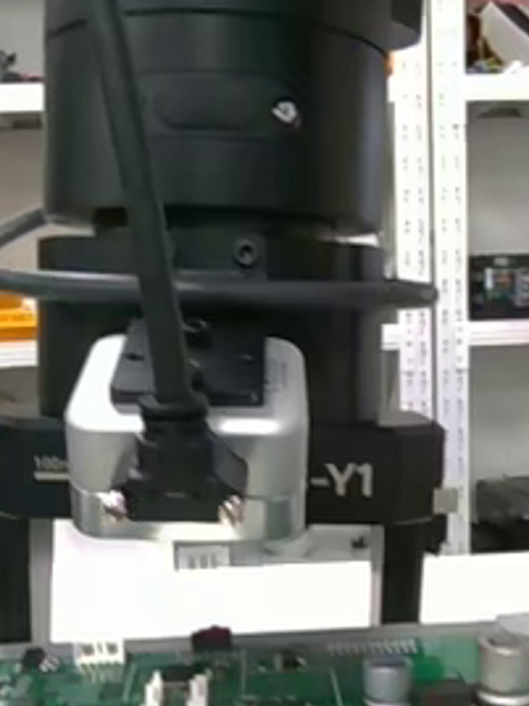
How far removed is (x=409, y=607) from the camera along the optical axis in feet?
0.859

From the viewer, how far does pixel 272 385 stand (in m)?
0.176

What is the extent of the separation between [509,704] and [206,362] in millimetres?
100

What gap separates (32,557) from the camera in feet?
0.820

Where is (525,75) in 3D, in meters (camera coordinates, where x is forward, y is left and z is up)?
(2.363, -0.581, 0.612)

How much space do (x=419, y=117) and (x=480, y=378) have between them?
67.0 cm

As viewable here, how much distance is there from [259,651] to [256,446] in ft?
0.367

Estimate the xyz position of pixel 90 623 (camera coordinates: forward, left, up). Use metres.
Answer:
(0.713, 0.122, -0.190)

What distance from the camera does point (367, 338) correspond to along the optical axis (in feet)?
0.773

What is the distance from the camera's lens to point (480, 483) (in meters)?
2.613

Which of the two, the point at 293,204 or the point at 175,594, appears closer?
the point at 293,204

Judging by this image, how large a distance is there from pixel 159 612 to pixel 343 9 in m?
0.584

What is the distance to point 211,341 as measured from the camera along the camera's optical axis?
186 millimetres

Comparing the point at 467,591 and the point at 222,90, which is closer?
the point at 222,90

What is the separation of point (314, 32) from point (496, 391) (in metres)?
2.468

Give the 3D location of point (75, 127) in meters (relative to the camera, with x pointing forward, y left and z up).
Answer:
(0.222, 0.039, 0.046)

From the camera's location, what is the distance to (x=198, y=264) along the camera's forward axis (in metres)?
0.210

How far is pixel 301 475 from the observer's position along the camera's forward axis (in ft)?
0.565

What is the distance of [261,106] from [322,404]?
0.063m

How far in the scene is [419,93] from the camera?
7.675 feet
